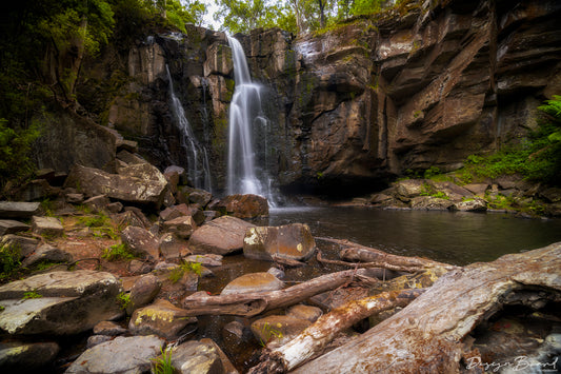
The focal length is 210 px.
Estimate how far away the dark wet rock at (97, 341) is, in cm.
209.4
